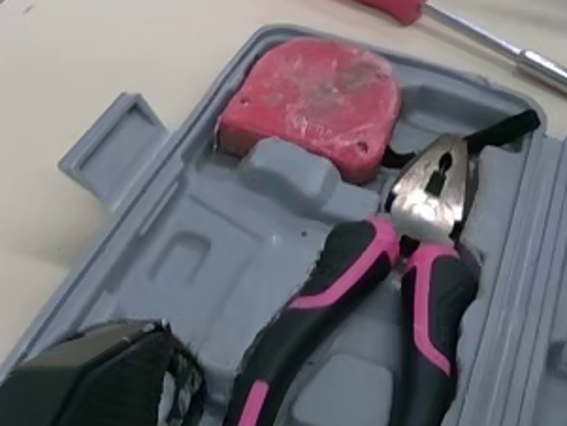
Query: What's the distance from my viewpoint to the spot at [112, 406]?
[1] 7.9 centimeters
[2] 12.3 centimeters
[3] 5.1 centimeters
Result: 1
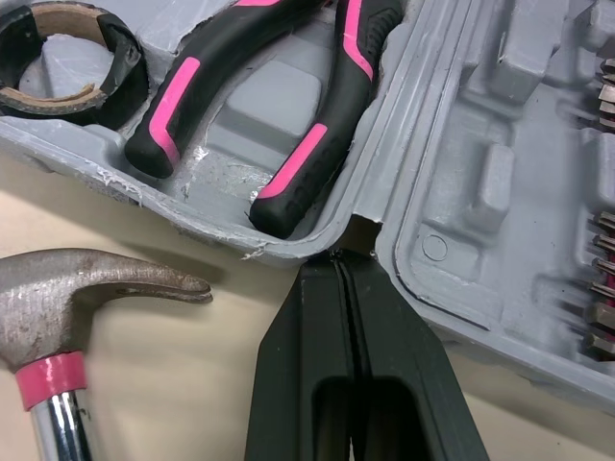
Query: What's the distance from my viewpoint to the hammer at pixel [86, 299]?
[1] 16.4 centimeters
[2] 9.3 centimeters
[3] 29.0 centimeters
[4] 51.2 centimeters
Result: 2
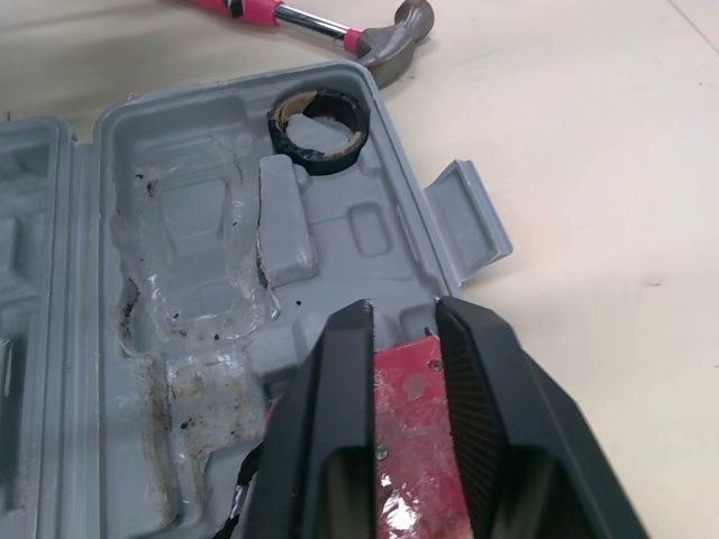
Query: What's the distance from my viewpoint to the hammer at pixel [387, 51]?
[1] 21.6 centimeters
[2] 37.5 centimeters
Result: 1
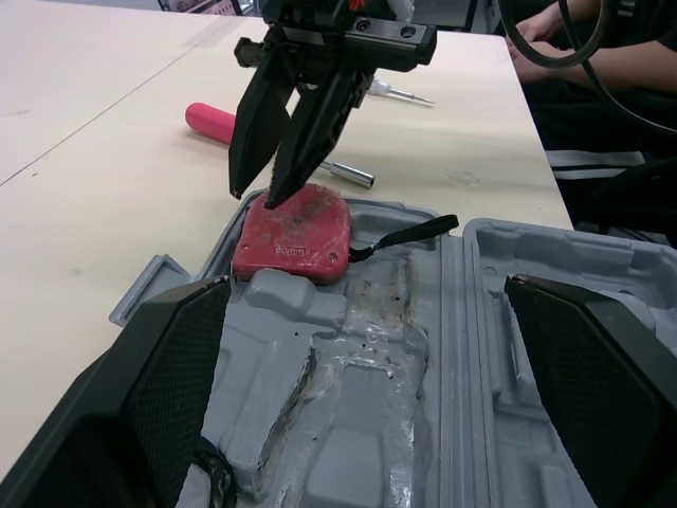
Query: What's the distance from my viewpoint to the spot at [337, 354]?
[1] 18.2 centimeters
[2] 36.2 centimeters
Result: 1
